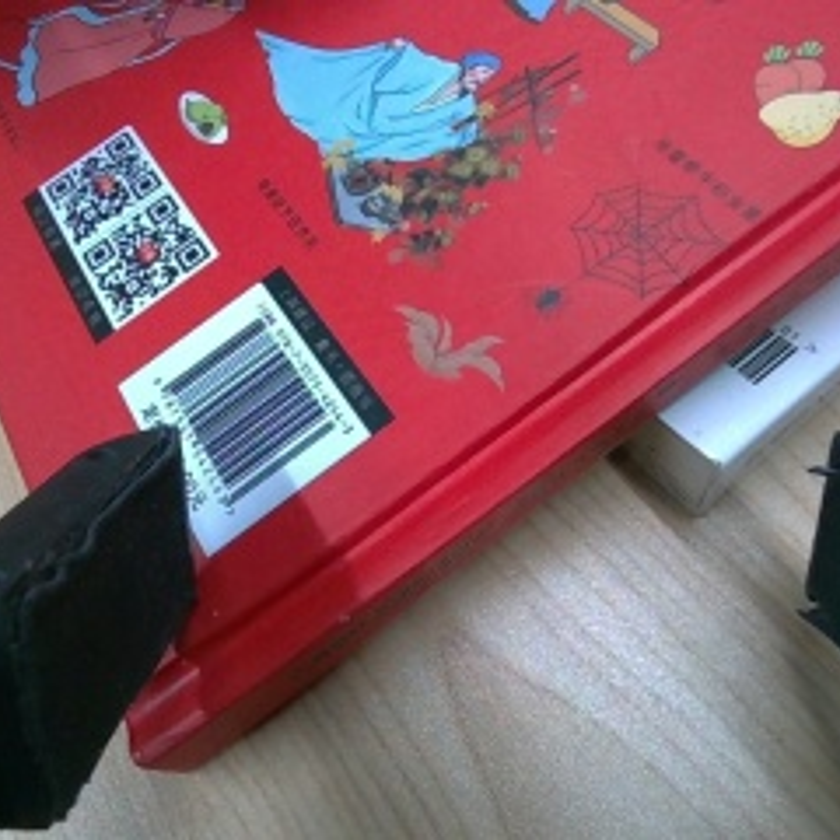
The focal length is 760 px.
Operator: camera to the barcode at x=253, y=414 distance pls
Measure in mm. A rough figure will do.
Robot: Approximately 95 mm
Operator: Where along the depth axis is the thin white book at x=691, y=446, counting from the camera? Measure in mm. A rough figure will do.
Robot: Approximately 107 mm
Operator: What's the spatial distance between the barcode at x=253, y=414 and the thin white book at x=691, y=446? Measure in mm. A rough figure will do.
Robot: Approximately 60 mm
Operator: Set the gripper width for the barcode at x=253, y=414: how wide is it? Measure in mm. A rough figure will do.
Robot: Approximately 14 mm
